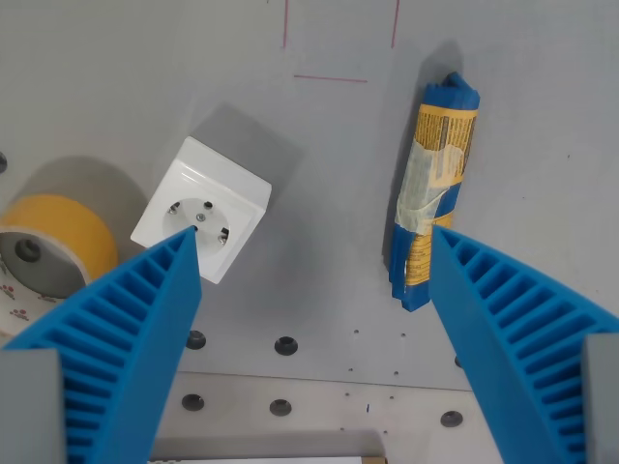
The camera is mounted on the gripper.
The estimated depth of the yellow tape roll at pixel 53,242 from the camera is 35.4 centimetres.
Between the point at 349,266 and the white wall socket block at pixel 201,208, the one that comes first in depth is the white wall socket block at pixel 201,208.
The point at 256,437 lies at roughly 49.2 centimetres from the camera.
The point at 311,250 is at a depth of 41.5 centimetres.
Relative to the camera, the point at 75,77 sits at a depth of 36.0 centimetres.
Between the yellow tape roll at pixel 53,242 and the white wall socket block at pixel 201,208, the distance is 9.0 centimetres.
